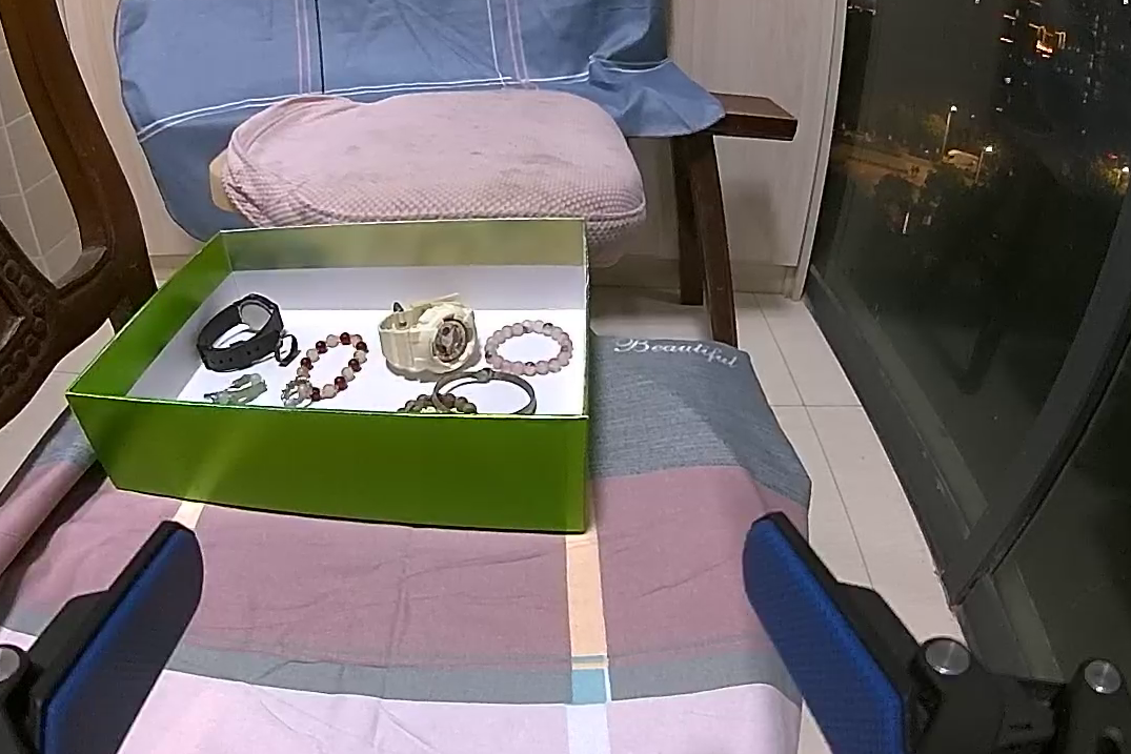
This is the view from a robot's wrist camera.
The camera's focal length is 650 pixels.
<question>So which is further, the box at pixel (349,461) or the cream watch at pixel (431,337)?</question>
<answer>the cream watch</answer>
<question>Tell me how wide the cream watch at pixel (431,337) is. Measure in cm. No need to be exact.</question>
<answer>6 centimeters</answer>
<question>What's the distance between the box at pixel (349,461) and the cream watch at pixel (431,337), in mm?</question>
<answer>120 millimeters</answer>
